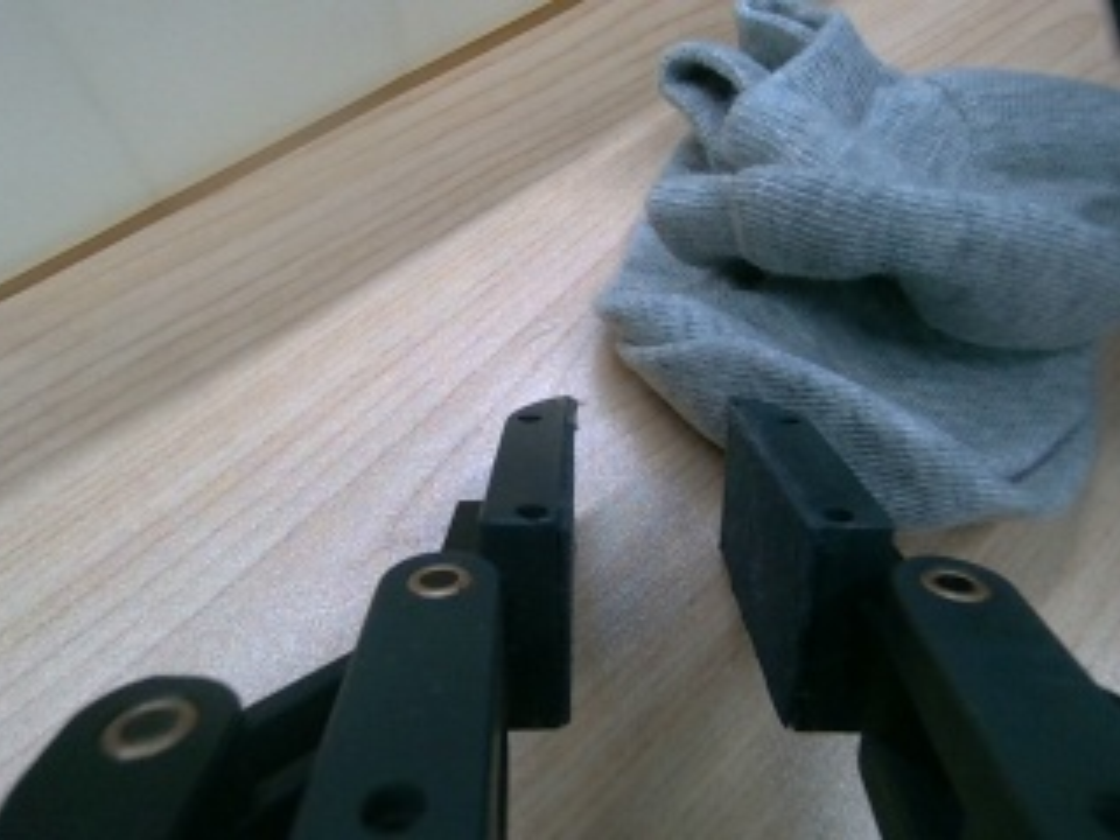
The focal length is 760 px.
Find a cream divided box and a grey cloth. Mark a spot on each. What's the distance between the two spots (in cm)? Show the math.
Cream divided box: pixel (40, 113), depth ≈ 11.8 cm
Grey cloth: pixel (915, 229), depth ≈ 9.0 cm
Offset across the image ≈ 12.7 cm
Depth offset = 11.8 - 9.0 = 2.8 cm
Straight-line distance = sqrt(offset across the image^2 + depth offset^2) = sqrt(12.7^2 + 2.8^2) = 13.0 cm
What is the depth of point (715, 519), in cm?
11.2
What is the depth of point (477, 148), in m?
0.156
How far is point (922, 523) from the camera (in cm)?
9.2
